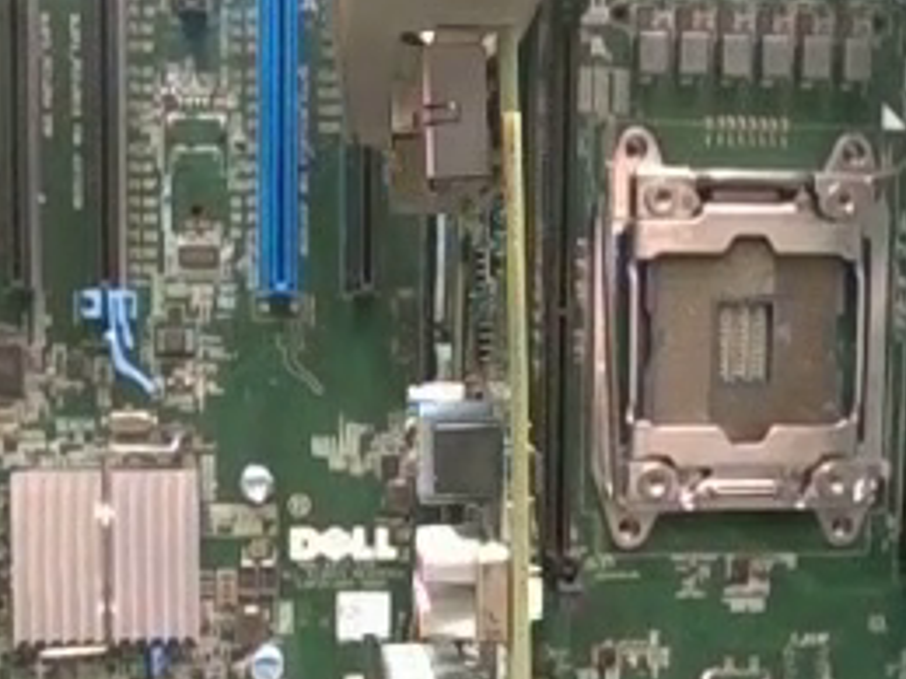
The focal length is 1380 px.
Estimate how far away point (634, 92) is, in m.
0.337
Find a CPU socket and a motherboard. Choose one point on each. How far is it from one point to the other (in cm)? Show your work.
CPU socket: at (736, 278), depth ~ 34.2 cm
Motherboard: at (166, 393), depth ~ 33.3 cm
Offset in the image plane ~ 14.3 cm
Depth offset = 34.2 - 33.3 = 0.9 cm
Straight-line distance = sqrt(offset in the image plane**2 + depth offset**2) = sqrt(14.3**2 + 0.9**2) = 14.3 cm
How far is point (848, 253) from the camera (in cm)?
34.3
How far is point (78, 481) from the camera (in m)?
0.330
